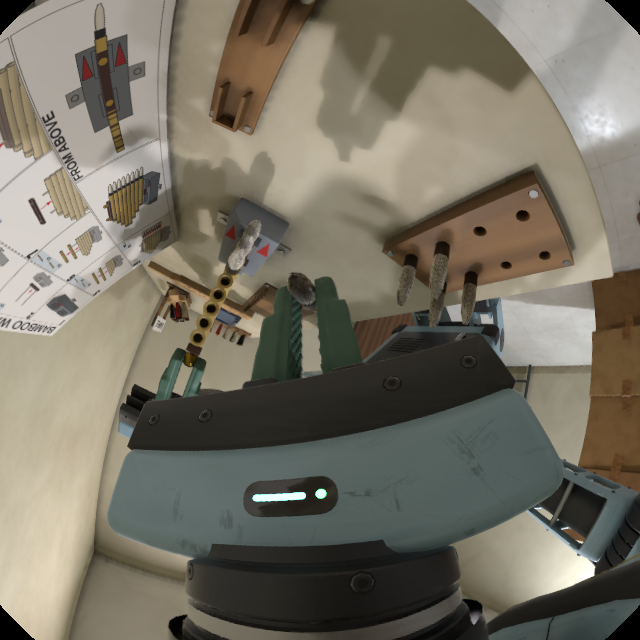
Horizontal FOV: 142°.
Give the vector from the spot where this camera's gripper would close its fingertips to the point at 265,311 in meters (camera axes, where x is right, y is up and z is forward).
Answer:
(-0.134, 0.008, 0.508)

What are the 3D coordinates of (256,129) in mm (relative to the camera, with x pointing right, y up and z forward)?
(-47, 141, 151)

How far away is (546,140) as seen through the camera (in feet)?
0.25

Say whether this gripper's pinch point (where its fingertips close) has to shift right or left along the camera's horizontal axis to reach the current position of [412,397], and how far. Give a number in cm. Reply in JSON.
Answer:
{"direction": "right", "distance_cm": 2.8}

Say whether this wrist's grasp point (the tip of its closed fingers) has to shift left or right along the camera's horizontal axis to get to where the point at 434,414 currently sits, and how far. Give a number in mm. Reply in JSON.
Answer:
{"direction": "right", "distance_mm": 32}

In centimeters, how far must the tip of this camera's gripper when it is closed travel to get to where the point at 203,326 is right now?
11.7

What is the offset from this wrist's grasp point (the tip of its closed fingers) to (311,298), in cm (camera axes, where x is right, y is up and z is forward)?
(0.3, -0.3, -1.4)

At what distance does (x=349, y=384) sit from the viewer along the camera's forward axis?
0.204ft

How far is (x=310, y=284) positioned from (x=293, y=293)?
0.01 metres

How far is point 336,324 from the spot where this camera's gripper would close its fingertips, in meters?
0.05

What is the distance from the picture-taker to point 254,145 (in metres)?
0.17

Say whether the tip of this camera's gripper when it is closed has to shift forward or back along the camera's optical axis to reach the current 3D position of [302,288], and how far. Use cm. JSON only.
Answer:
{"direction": "back", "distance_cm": 3.0}

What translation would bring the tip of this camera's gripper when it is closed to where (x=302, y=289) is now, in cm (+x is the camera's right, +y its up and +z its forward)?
(-0.1, 0.0, -3.0)

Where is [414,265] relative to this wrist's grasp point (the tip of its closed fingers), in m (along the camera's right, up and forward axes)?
(0.088, 0.032, 0.055)

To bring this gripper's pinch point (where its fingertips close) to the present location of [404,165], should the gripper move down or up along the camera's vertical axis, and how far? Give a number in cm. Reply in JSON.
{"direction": "up", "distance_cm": 8.9}

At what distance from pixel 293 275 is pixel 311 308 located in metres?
0.04

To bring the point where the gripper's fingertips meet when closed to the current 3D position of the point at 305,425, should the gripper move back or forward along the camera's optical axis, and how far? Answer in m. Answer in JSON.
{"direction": "back", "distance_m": 0.097}

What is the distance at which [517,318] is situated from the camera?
5.121ft

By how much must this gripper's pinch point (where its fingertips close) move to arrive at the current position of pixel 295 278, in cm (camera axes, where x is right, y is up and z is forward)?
(-0.4, 0.4, -3.8)
